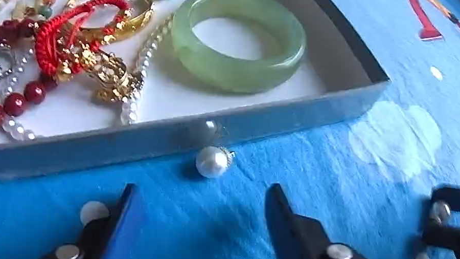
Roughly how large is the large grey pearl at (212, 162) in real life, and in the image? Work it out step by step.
Real size ≈ 1.4 cm
Endpoints: (205, 177), (220, 147)
Apparent size = √((220 - 205)² + (177 - 147)²) = 34 px
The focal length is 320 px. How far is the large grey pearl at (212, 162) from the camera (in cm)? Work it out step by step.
Distance from the camera = focal length · real size / apparent size = 320 · 1.4 / 34 = 13.2 cm
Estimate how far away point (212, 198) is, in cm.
13.2
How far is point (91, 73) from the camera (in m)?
0.144
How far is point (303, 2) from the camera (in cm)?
20.6
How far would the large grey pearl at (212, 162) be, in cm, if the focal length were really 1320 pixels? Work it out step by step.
Distance from the camera = focal length · real size / apparent size = 1320 · 1.4 / 34 = 54.4 cm
